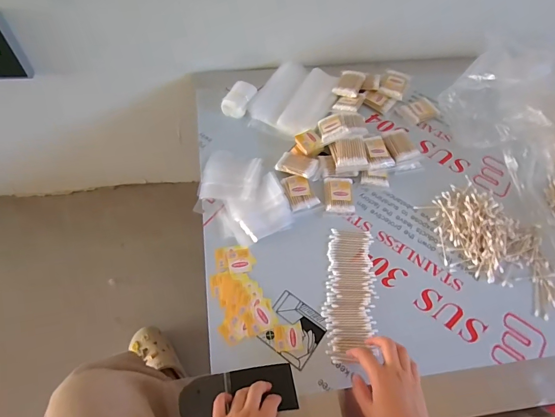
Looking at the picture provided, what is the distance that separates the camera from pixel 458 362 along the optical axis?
1.876ft

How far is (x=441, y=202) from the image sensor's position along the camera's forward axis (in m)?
0.695

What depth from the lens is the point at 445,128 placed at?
81.1cm

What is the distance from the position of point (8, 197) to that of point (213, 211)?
82.3 centimetres

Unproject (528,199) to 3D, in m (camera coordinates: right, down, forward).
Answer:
(0.477, -0.017, 0.688)

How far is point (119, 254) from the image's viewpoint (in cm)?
107.7

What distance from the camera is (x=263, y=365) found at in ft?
1.788

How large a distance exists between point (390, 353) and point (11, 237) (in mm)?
1133

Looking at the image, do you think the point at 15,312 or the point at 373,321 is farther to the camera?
the point at 15,312

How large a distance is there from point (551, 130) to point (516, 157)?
9.6cm

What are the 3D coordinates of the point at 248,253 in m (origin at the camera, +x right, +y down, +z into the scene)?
(-0.052, 0.079, 0.629)

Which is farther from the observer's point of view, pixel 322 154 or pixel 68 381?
pixel 322 154

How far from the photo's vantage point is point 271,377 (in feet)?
1.767

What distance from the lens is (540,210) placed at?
0.680 meters

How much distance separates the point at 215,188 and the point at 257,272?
0.184 metres

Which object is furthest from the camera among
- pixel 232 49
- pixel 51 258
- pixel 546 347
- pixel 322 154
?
pixel 51 258

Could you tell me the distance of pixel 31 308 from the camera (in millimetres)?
1044

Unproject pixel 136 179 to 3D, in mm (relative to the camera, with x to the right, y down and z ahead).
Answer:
(-461, -94, 1158)

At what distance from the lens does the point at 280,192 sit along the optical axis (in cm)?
66.8

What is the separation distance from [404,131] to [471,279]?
341 millimetres

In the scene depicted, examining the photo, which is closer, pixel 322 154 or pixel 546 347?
pixel 546 347

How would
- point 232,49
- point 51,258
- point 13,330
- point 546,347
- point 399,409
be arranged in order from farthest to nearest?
point 51,258 > point 13,330 > point 232,49 > point 546,347 > point 399,409

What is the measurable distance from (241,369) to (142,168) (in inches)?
31.28
